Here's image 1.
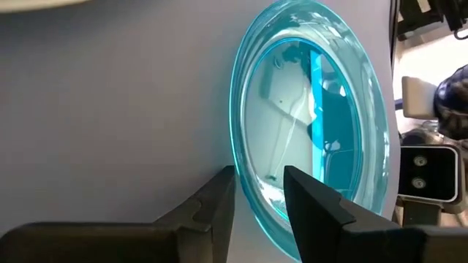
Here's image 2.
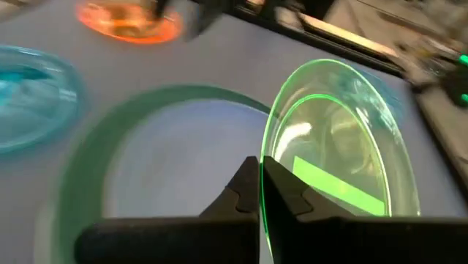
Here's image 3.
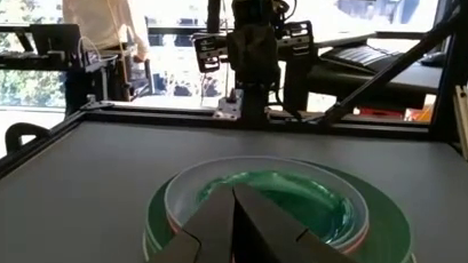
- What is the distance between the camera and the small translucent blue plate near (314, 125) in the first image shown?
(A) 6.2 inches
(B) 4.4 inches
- A
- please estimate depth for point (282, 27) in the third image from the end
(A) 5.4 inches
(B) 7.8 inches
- A
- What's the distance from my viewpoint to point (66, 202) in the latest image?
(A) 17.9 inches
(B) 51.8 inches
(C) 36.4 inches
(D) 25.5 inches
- A
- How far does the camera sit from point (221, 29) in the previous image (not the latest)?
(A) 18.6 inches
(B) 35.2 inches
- A
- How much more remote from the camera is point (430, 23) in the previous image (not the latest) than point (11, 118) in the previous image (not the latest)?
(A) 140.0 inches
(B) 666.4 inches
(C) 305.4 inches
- A
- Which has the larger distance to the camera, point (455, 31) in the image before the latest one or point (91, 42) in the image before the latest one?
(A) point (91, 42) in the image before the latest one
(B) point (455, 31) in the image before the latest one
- B
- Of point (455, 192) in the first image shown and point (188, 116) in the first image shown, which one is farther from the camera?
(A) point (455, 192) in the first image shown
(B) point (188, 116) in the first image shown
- A
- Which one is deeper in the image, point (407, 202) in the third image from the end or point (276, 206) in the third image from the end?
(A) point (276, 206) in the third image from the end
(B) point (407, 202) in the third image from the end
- B
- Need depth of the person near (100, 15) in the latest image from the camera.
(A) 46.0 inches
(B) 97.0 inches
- B
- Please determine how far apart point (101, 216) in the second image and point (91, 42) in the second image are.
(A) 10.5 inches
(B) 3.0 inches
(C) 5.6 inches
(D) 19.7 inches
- A
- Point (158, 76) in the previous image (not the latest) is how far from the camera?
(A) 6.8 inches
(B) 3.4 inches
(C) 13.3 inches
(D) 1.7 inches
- C
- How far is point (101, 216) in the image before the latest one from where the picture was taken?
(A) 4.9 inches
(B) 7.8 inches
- B
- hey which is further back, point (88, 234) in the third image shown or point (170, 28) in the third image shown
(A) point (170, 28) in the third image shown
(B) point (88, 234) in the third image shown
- A
